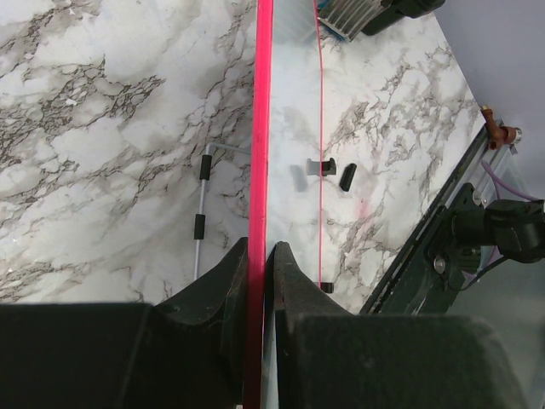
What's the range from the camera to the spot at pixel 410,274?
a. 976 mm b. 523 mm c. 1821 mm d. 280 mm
b
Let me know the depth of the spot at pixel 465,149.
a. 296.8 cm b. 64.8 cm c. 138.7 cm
b
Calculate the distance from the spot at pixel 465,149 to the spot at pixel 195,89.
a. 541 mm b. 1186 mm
a
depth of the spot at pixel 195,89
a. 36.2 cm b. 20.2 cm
a
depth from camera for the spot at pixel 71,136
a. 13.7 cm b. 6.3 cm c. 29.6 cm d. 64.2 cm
c
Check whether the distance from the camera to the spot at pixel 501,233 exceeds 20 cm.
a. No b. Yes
b
